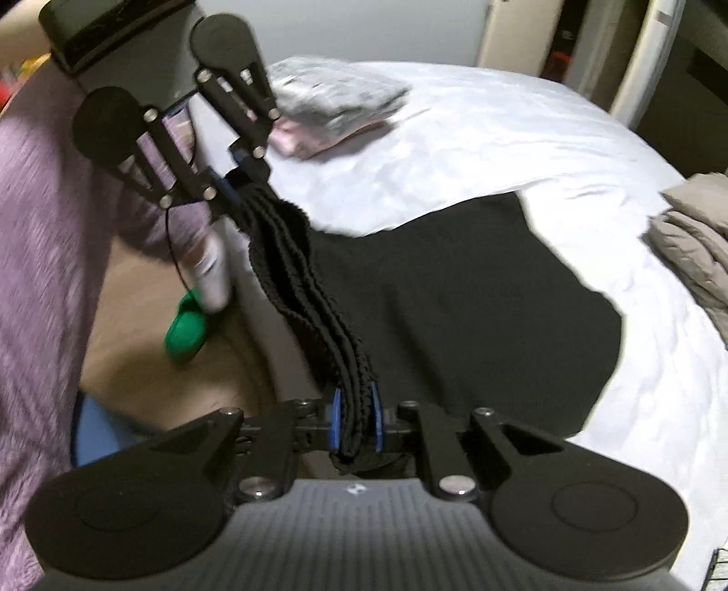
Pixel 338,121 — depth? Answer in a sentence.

Pixel 338,121 sits 45.0 centimetres from the camera.

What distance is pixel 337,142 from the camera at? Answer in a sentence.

From where the picture was taken, pixel 337,142 is about 54.0 centimetres away.

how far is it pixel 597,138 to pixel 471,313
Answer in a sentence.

Pixel 597,138 and pixel 471,313 are 97.0 centimetres apart.

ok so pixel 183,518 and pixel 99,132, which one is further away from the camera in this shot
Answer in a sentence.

Of pixel 183,518 and pixel 99,132, the camera is farther from pixel 99,132.

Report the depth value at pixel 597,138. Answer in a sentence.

The distance between the lens and pixel 597,138 is 80.3 centimetres.

